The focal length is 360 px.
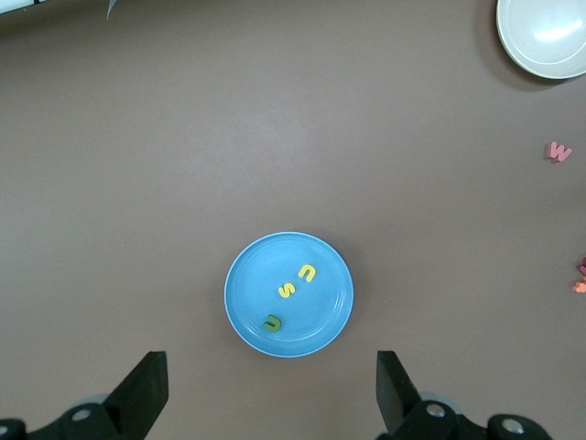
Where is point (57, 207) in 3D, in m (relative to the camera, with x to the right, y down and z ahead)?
(-0.367, -0.025, 0.541)

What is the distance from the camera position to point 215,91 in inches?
20.95

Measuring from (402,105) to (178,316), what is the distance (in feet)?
1.585

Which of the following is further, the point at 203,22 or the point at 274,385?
the point at 274,385

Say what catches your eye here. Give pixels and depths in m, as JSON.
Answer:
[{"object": "blue plate", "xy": [323, 322], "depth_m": 0.565}]

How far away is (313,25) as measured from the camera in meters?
0.528

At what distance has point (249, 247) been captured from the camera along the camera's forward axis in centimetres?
53.5

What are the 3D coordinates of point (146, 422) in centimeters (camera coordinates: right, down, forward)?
(-5.5, 7.3, 13.0)

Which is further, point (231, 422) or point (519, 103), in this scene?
point (231, 422)

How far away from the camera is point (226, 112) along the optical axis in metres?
0.536

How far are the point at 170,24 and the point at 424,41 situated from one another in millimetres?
381

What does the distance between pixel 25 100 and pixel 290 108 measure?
0.395 meters

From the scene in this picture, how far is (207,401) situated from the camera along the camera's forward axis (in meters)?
0.582

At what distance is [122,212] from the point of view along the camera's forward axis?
54.5 cm

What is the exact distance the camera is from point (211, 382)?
578mm

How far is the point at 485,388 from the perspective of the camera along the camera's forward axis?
597 millimetres

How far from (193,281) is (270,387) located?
0.707ft
